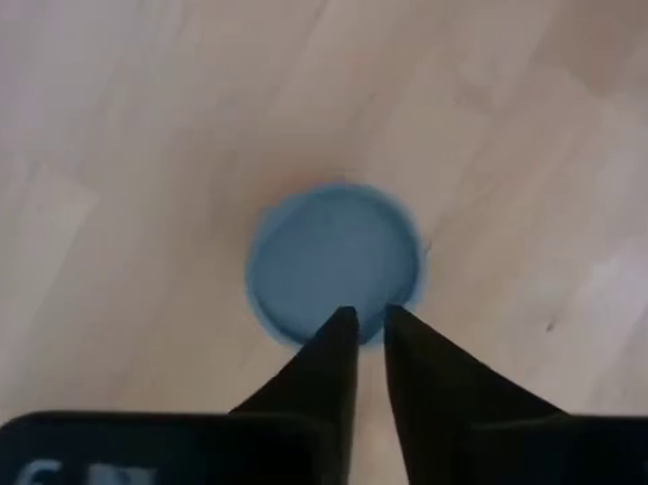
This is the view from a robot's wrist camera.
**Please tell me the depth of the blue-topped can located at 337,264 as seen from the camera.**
Approx. 0.156 metres.

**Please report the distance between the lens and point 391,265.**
Approx. 0.158 metres.

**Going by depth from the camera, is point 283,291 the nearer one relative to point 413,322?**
No.

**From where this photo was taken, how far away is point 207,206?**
Approx. 0.193 metres.

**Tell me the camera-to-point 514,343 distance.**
Approx. 0.236 metres.

